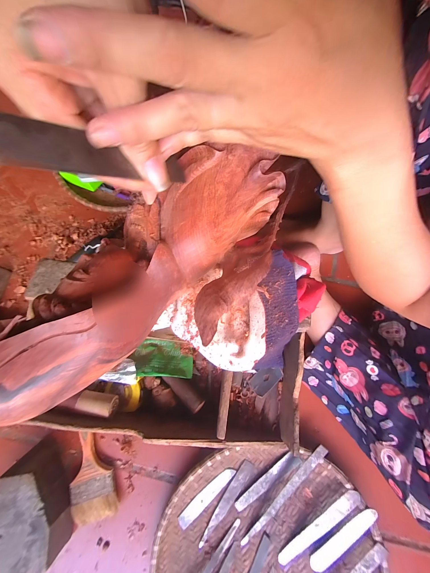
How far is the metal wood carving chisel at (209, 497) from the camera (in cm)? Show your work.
Edges: (232, 469), (179, 525)
Real size ≈ 12.9 cm
Size in the image = √((232 - 179)² + (525 - 469)²) = 77 px
Focal length ≈ 210 px
Distance from the camera = focal length · real size / size in the image = 210 · 12.9 / 77 = 35.2 cm
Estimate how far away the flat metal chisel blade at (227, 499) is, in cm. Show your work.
Edges: (251, 463), (200, 548)
Real size ≈ 16.3 cm
Size in the image = √((251 - 200)² + (548 - 463)²) = 99 px
Distance from the camera = focal length · real size / size in the image = 210 · 16.3 / 99 = 34.6 cm
